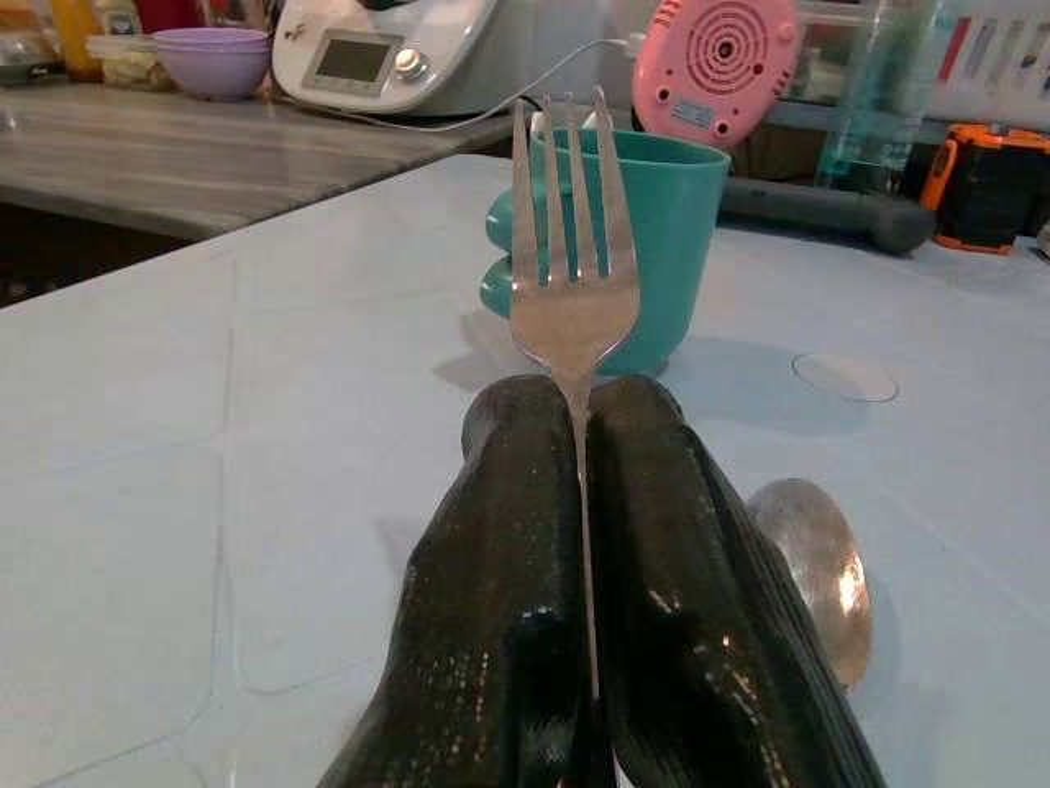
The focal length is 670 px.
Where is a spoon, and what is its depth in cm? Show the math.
Pixel: (812, 567)
Edge pixels: (778, 479), (870, 653)
Apparent size = √((870 − 778)² + (653 − 479)²) = 197 px
True size ≈ 4.9 cm
Distance from the camera = focal length × true size ÷ apparent size = 670 × 4.9 ÷ 197 = 16.7 cm
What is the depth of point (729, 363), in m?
0.31
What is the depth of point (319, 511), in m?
0.20
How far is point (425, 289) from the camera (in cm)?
35.8
